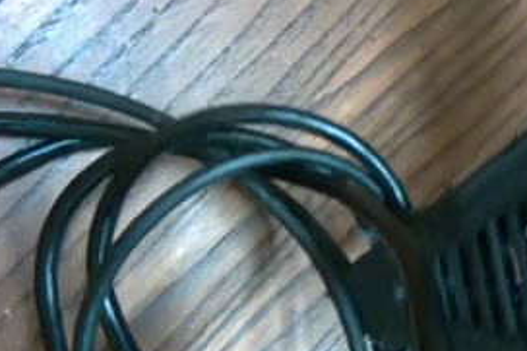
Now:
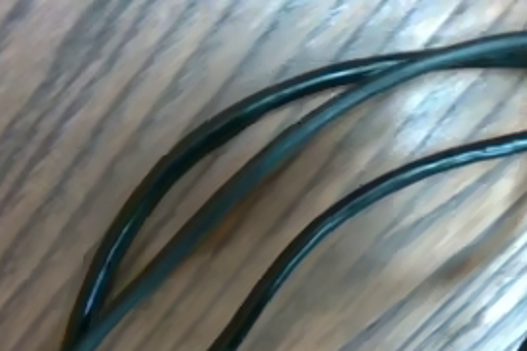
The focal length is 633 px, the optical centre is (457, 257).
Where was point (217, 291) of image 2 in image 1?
out of view
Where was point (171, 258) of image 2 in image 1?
out of view
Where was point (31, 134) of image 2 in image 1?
out of view
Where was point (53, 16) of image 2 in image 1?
out of view
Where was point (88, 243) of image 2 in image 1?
out of view
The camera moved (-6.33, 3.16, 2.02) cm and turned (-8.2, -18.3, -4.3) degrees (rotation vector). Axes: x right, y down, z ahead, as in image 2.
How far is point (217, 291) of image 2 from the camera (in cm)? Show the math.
In image 1: out of view, so can't triangulate
Depth ≈ 15.0 cm
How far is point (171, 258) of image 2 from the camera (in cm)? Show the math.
In image 1: out of view, so can't triangulate
Depth ≈ 14.5 cm
